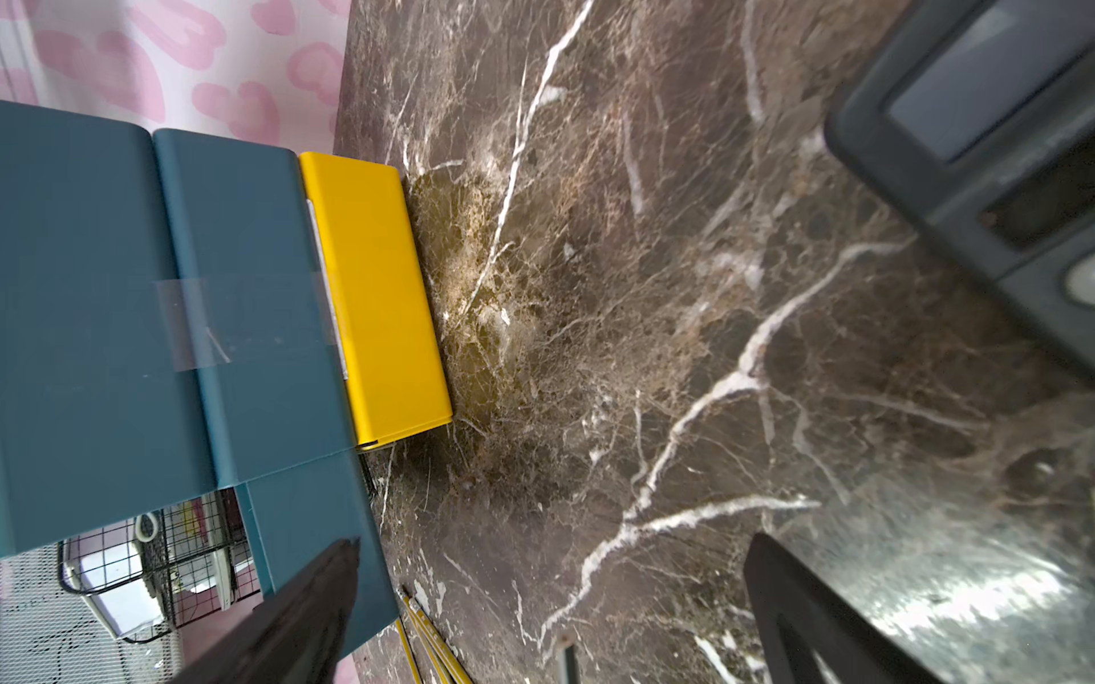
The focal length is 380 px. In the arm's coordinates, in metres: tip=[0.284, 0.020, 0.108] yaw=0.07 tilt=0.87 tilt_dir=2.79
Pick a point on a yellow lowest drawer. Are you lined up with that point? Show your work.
Yellow lowest drawer: pixel (397, 390)
Where the gripper would land if lowered vertically: (718, 449)
Offset right in the picture ≈ -0.201 m
Offset up in the picture ≈ -0.007 m, ignoring height (the point only appears above the landing spot because of the viewpoint)
Picture right, in the arm's axes = (cos(yaw), sin(yaw)) = (cos(0.07), sin(0.07)) = (0.998, 0.070)
Picture up, in the arm's axes = (-sin(yaw), cos(yaw)) = (-0.070, 0.998)
Move = offset right × picture right + offset up × picture up = -0.201 × (0.998, 0.070) + (-0.007) × (-0.070, 0.998) = (-0.200, -0.021) m
New position = tip + move = (0.284, 0.020) + (-0.200, -0.021) = (0.084, -0.001) m
Length of the move = √((-0.200)² + (-0.021)²) = 0.201 m
Lined up (within 0.02 m)? 0.201 ≥ 0.02, so no
